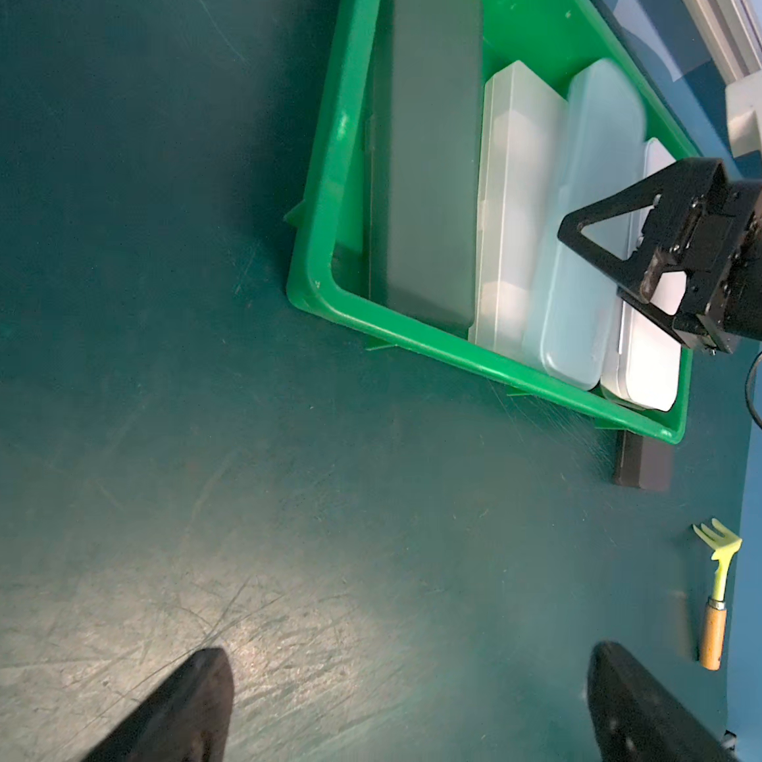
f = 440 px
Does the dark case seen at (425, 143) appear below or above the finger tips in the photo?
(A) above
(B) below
A
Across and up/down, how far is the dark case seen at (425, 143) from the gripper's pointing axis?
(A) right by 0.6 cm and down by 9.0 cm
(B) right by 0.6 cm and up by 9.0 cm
B
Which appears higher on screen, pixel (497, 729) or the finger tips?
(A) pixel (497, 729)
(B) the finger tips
B
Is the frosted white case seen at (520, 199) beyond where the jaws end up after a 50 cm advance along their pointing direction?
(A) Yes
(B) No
B
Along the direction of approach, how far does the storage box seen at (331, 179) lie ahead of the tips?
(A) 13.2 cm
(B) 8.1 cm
A
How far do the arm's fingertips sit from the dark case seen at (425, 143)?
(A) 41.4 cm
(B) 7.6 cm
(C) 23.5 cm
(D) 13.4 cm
C
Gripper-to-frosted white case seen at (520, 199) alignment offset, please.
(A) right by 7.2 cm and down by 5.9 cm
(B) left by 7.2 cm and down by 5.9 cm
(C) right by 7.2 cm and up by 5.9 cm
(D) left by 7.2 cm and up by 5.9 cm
C
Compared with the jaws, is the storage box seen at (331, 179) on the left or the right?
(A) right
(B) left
B
